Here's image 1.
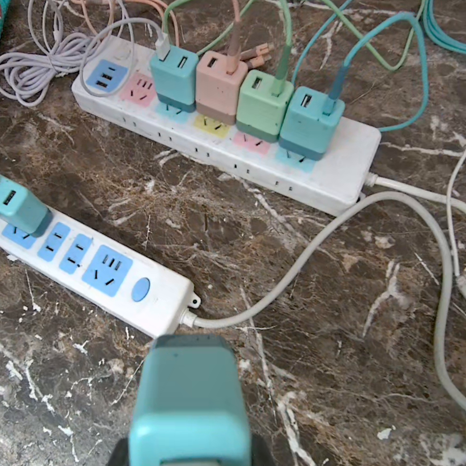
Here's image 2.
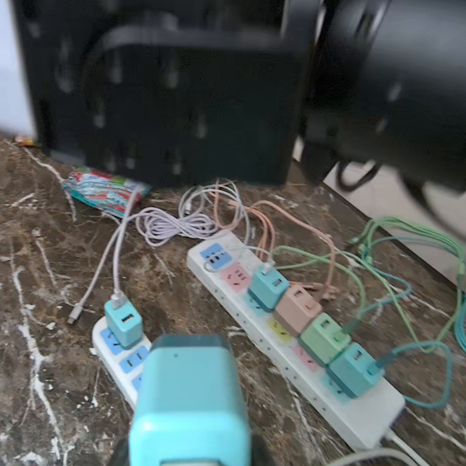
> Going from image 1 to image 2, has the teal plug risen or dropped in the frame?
dropped
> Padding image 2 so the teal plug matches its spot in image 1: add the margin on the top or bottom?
bottom
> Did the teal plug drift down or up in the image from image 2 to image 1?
up
